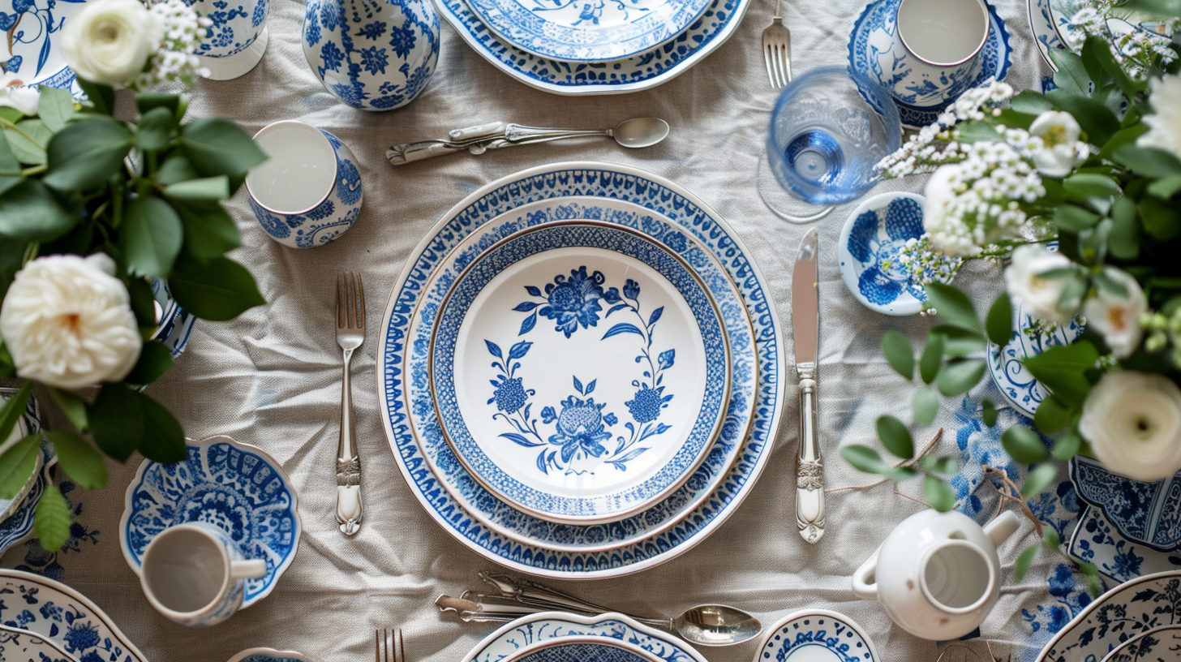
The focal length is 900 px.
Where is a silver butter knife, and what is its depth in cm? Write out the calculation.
Position in the image: (808, 389)
Endpoints: (808, 230), (810, 543)
Span in pixels = sqrt((810 - 808)^2 + (543 - 230)^2) = 313 px
True span: about 21.4 cm
Depth = focal length * true span / span in pixels = 900 * 21.4 / 313 = 61.5 cm
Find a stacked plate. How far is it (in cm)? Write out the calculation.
Position in the image: (580, 369)
Endpoints: (573, 574), (587, 163)
Span in pixels = sqrt((587 - 573)^2 + (574 - 163)^2) = 411 px
True span: about 27.8 cm
Depth = focal length * true span / span in pixels = 900 * 27.8 / 411 = 60.9 cm
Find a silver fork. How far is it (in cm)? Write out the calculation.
Position in the image: (346, 402)
Endpoints: (349, 272), (349, 535)
Span in pixels = 535 - 272 = 263 px
True span: about 17.9 cm
Depth = focal length * true span / span in pixels = 900 * 17.9 / 263 = 61.3 cm
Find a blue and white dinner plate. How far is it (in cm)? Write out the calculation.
Position in the image: (732, 432)
Endpoints: (569, 165), (594, 577)
Span in pixels = sqrt((594 - 569)^2 + (577 - 165)^2) = 413 px
True span: about 27.4 cm
Depth = focal length * true span / span in pixels = 900 * 27.4 / 413 = 59.7 cm
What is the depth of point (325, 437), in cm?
62.4
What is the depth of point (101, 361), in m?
0.391
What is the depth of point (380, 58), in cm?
59.0
